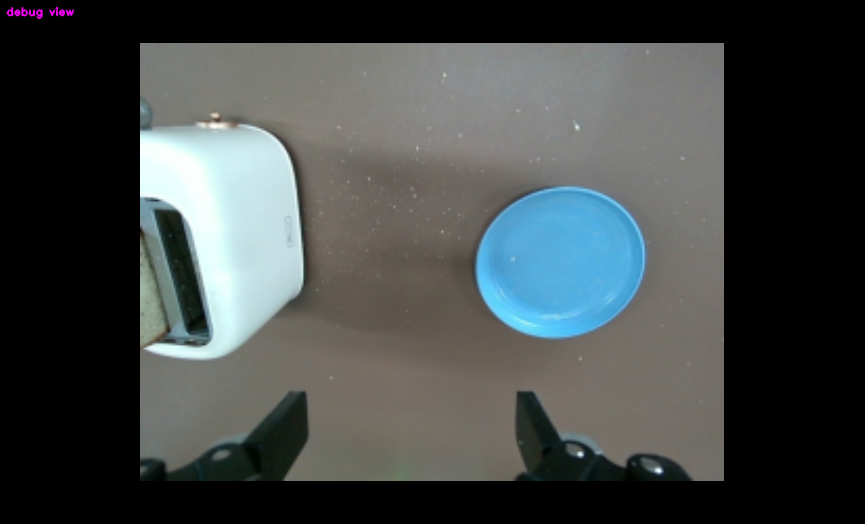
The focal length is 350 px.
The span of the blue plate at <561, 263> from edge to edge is 20 centimetres.
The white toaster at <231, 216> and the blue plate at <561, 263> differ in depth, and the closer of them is the white toaster.
